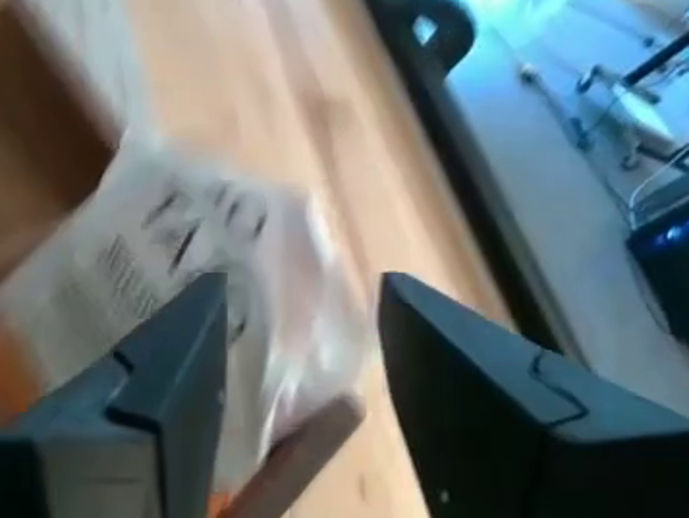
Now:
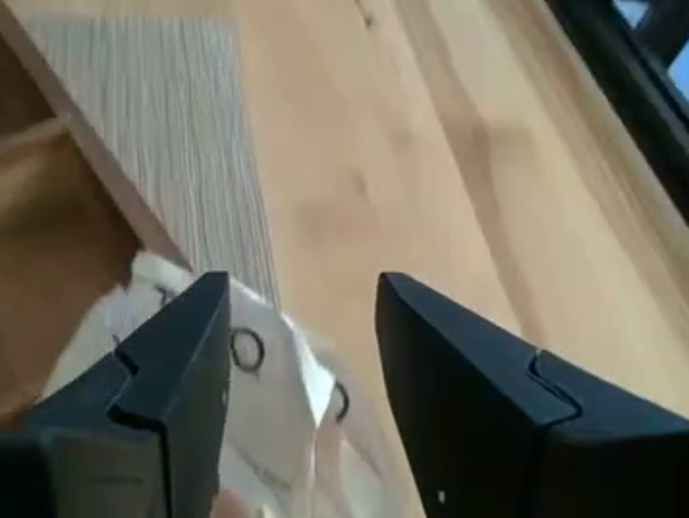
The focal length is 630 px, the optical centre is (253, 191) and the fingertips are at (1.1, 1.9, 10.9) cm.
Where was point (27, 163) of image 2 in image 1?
out of view
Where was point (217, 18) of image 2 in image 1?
out of view
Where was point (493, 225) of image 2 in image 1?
[332, 175]
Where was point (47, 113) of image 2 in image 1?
out of view
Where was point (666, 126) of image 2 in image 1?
[446, 126]
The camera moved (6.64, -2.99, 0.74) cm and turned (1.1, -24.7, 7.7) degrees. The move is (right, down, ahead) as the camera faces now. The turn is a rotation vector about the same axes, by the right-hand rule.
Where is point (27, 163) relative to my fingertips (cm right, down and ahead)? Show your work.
Match in image 1: out of view, so can't triangulate
Depth ≈ 20.7 cm
Right of the camera = (x - centre x) * depth / focal length = (27 - 253) * 20.7 / 630 = -7.4 cm
Down from the camera = (y - centre y) * depth / focal length = (163 - 191) * 20.7 / 630 = -0.9 cm
Offset = (right, down, depth) - fingertips = (-7.4, -0.9, 20.7) - (1.1, 1.9, 10.9) = (-8.5, -2.8, 9.8) cm
Between the fingers? no
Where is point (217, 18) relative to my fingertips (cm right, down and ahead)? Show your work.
Match in image 1: out of view, so can't triangulate
Depth ≈ 32.7 cm
Right of the camera = (x - centre x) * depth / focal length = (217 - 253) * 32.7 / 630 = -1.9 cm
Down from the camera = (y - centre y) * depth / focal length = (18 - 191) * 32.7 / 630 = -9.0 cm
Offset = (right, down, depth) - fingertips = (-1.9, -9.0, 32.7) - (1.1, 1.9, 10.9) = (-3.0, -10.9, 21.8) cm
Between the fingers? no
